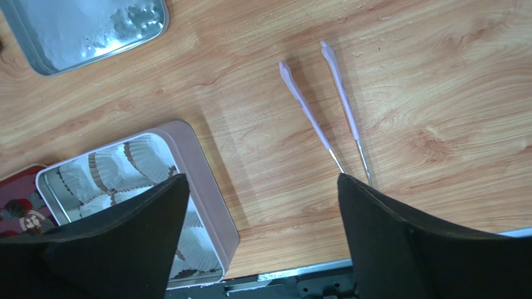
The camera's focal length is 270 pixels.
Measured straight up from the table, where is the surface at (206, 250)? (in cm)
It's 3.2 cm up.

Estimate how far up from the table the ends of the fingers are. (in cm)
I'd estimate 14.4 cm.

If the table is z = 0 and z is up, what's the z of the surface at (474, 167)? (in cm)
Its height is 0.0 cm.

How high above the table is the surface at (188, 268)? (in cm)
It's 4.2 cm up.

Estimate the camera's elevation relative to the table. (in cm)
The camera is at 27.8 cm.

